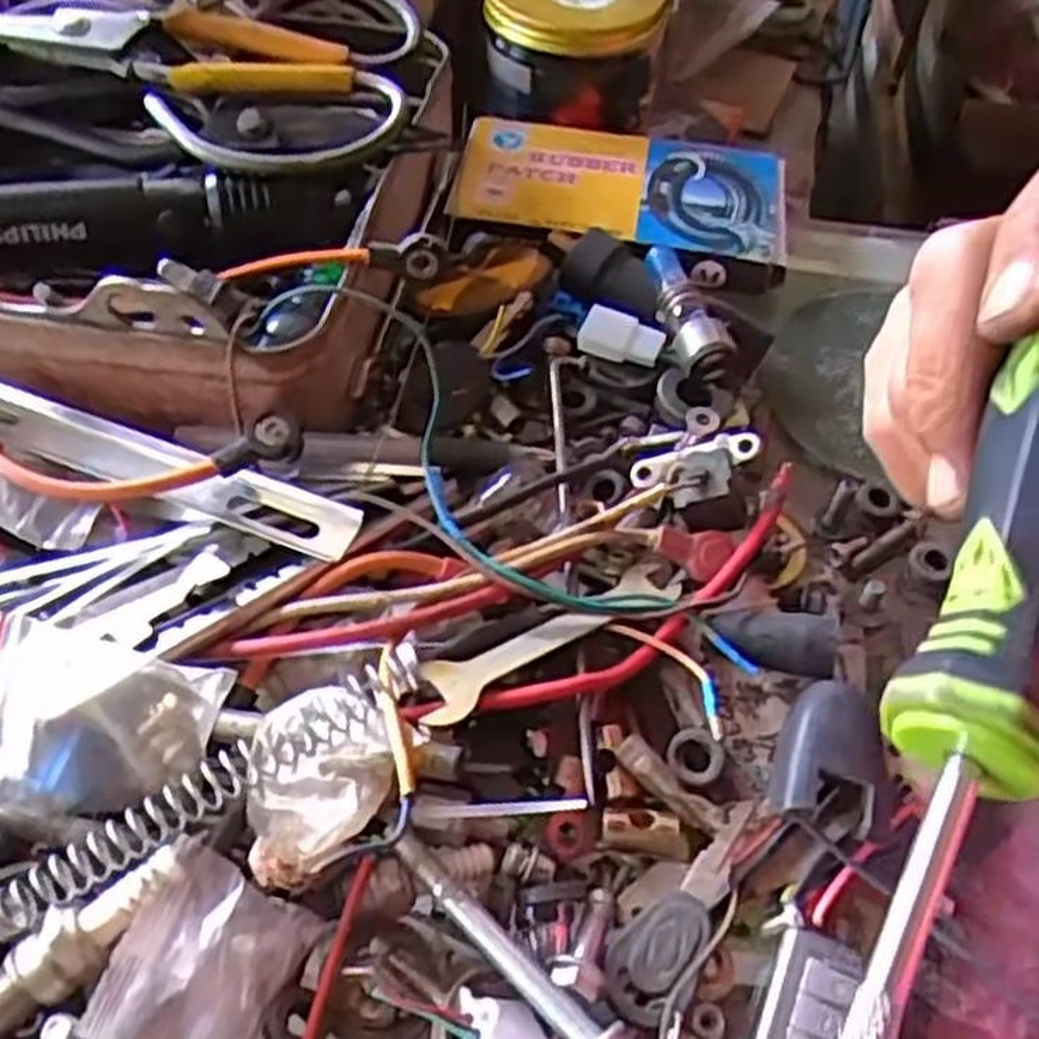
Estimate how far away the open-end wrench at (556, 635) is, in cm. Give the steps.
Edge pixels: (438, 694), (680, 584)
Physical size across the line of sight ≈ 7.9 cm
Size in pixels = sqrt((680 - 438)^2 + (694 - 584)^2) = 266 px
Focal length ≈ 1000 px
Distance from the camera = focal length * physical size / size in pixels = 1000 * 7.9 / 266 = 29.7 cm
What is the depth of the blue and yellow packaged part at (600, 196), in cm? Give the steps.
Edge pixels: (459, 163), (785, 213)
Physical size across the line of sight ≈ 14.1 cm
Size in pixels = sqrt((785 - 459)^2 + (213 - 163)^2) = 330 px
Distance from the camera = focal length * physical size / size in pixels = 1000 * 14.1 / 330 = 42.7 cm
